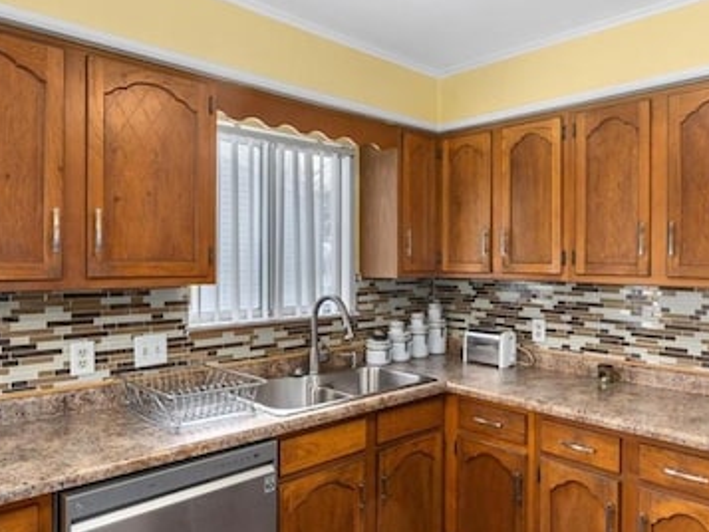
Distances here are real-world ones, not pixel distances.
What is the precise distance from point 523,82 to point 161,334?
200 cm

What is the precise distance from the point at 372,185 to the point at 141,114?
1.32 meters

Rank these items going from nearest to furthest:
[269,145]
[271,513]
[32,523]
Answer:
[32,523] < [271,513] < [269,145]

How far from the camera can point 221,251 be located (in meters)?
2.56

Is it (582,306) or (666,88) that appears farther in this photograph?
(582,306)

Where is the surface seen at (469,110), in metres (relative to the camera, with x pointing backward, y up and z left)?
(-2.83, 0.82, -0.62)

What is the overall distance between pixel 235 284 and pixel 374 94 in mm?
1138

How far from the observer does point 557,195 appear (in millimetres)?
2417

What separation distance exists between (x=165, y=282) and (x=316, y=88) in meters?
1.08

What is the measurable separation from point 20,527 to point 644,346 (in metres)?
2.37

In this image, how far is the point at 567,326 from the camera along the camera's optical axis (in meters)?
2.66

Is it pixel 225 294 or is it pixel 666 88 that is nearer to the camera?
pixel 666 88

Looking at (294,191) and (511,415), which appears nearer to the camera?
(511,415)

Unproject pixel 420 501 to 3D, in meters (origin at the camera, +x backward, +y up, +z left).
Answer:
(-2.39, -1.06, -0.31)

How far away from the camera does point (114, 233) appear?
6.23ft

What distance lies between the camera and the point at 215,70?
6.98 ft

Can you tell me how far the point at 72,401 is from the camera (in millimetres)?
2047

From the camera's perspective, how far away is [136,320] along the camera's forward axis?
2223 millimetres

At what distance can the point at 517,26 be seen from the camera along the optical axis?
2373 millimetres

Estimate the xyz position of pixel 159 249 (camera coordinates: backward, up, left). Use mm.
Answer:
(-1990, 57, 668)

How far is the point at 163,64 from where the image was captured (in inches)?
79.9

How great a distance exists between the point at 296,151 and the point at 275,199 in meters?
0.28

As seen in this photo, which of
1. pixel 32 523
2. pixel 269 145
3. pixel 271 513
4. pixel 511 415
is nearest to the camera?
pixel 32 523
